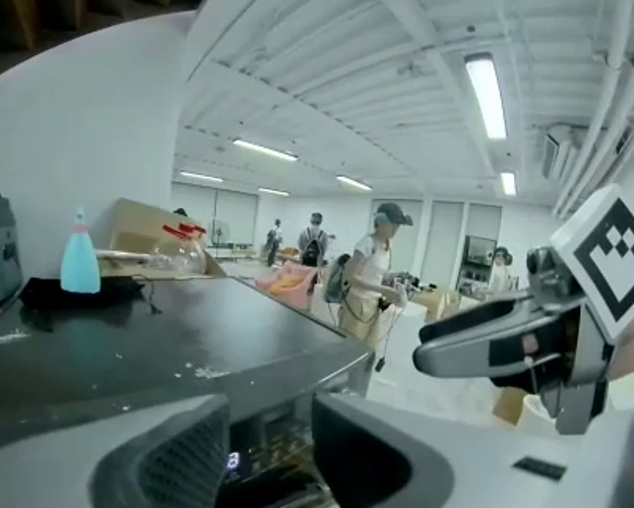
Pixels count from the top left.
quick q: pixel (431,202) farther from cam than pixel (264,453)? Answer in JSON.

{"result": true}

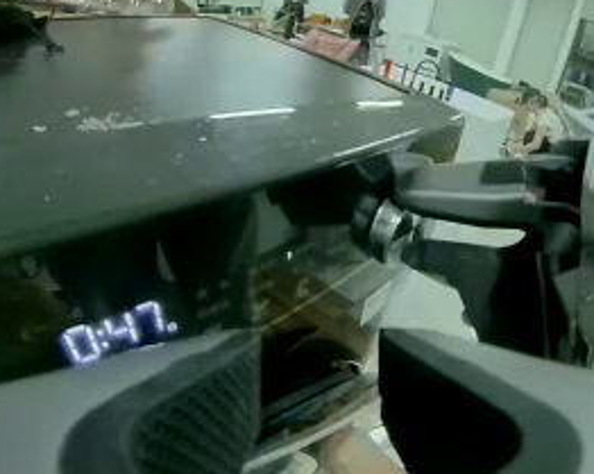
quick q: pixel (243,80) farther from cam than pixel (139,416)? Answer in JSON.

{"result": true}

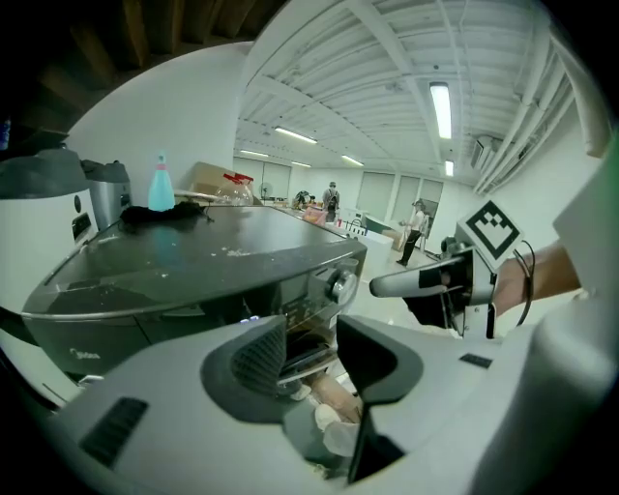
quick q: pixel (313,124) farther from cam than pixel (399,212)? Answer in JSON.

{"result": false}

